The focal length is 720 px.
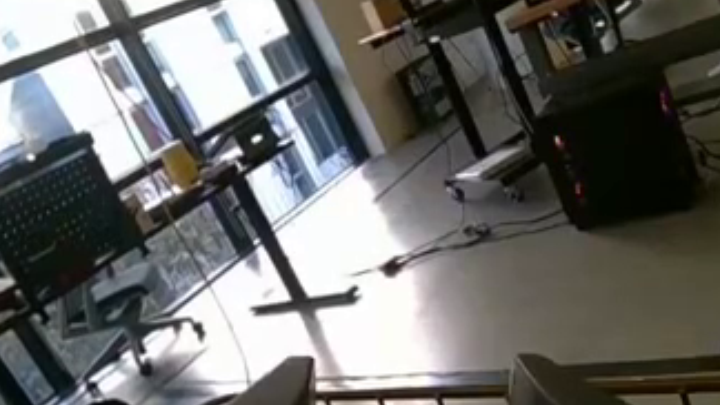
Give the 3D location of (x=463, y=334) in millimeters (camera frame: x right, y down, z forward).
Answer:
(346, 447, 2397)

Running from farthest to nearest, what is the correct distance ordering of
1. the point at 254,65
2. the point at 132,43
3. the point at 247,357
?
the point at 254,65, the point at 132,43, the point at 247,357

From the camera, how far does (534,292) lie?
8.078 ft

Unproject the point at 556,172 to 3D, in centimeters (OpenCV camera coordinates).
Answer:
(78.3, -11.4, 290.5)

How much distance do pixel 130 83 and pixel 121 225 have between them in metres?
1.780

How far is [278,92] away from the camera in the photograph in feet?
15.765

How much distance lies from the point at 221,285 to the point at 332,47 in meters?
1.777

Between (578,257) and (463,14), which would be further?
(463,14)

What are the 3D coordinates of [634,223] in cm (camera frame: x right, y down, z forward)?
(99.3, 8.1, 262.0)

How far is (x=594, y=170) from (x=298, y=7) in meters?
2.707

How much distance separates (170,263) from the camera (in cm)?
407.1

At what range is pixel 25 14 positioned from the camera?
368.7 cm

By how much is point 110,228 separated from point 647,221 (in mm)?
1897

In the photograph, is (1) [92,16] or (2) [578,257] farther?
(1) [92,16]

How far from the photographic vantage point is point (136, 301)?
3.740 metres

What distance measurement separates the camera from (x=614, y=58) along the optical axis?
8.713 feet

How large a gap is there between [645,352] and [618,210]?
1.030 m

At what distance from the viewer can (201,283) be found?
13.748 ft

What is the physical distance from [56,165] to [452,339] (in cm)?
142.0

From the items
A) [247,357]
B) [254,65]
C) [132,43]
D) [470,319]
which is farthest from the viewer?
[254,65]

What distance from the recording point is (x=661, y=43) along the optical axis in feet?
8.402

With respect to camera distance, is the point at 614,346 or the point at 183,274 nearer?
the point at 614,346

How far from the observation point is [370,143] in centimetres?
512.4
